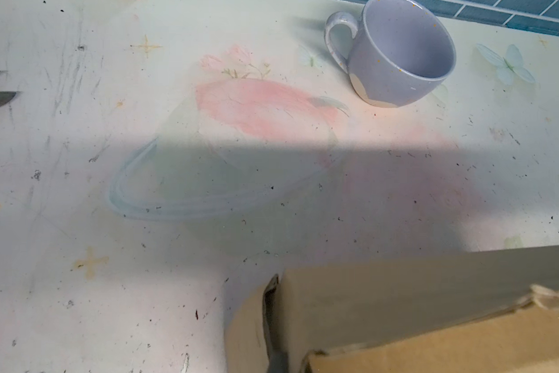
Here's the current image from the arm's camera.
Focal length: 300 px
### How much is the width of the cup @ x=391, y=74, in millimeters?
Best guess: 125 mm.

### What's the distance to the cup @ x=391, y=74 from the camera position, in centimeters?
31.7 cm.

